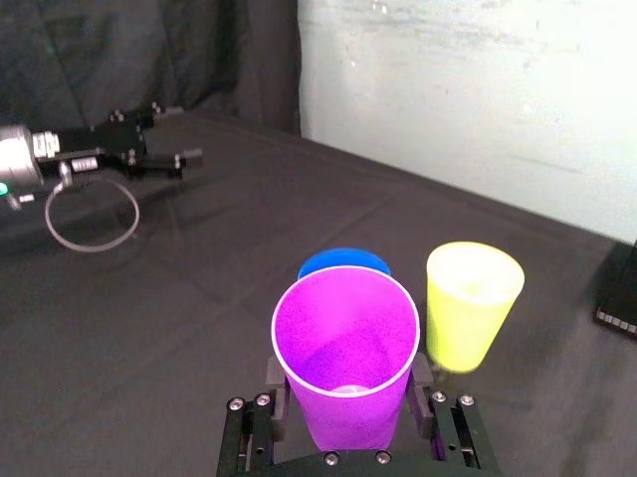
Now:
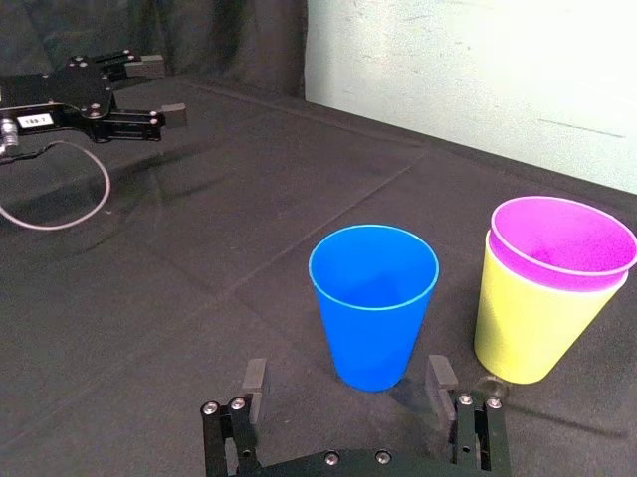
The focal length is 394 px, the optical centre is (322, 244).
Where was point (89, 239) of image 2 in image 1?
[117, 258]
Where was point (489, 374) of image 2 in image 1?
[436, 364]
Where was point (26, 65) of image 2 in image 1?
[55, 102]
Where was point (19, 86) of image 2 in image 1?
[72, 137]
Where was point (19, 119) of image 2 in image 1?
[72, 163]
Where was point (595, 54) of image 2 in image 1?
[550, 102]
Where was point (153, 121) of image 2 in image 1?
[177, 165]
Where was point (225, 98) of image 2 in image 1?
[230, 133]
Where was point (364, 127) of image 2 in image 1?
[352, 163]
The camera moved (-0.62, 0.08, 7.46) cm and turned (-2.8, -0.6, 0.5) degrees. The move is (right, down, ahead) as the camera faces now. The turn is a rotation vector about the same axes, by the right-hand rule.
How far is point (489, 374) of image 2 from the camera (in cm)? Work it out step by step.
In image 1: (436, 364)
Lens distortion: small
Without the rotation = (436, 364) rotated by (2.8, 0.6, -0.5) degrees = (440, 343)
Shift in x = 440 − 489 = -49 px
Pixels from centre = 440 − 322 = 118 px
Depth = (focal length × move right − pixels from centre × move ahead) / shift = (394 × (-0.62) − 118 × 7.46) / (-49) = (-244.28 − 880.28) / (-49) = -1124.56 / (-49) = 23.0 cm
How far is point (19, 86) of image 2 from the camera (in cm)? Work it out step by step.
In image 1: (72, 137)
Lens distortion: small
Without the rotation = (72, 137) rotated by (2.8, 0.6, -0.5) degrees = (73, 119)
Shift in x = 73 − 19 = 54 px
Pixels from centre = 73 − 322 = -249 px
Depth = (focal length × move right − pixels from centre × move ahead) / shift = (394 × (-0.62) − (-249) × 7.46) / 54 = (-244.28 − (-1857.54)) / 54 = 1613.26 / 54 = 29.9 cm
